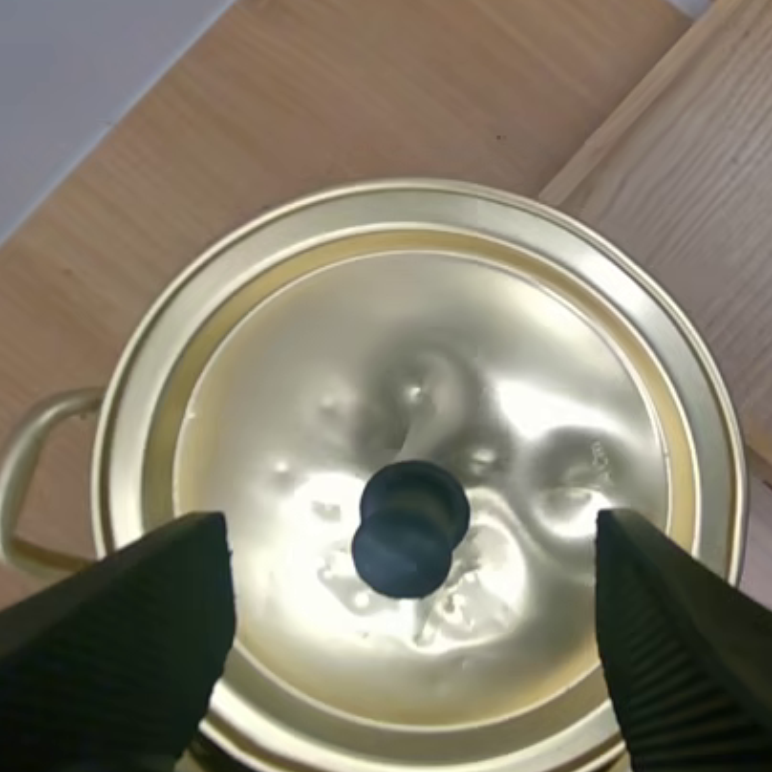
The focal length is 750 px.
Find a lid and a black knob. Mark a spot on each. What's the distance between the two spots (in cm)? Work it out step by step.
Lid: at (411, 377), depth ~ 19.3 cm
Black knob: at (411, 505), depth ~ 17.1 cm
Offset in the image plane ~ 2.9 cm
Depth offset = 19.3 - 17.1 = 2.2 cm
Total distance = sqrt(offset in the image plane**2 + depth offset**2) = sqrt(2.9**2 + 2.2**2) = 3.6 cm
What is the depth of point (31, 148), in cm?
28.7
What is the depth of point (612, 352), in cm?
19.0
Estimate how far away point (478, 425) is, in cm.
19.4
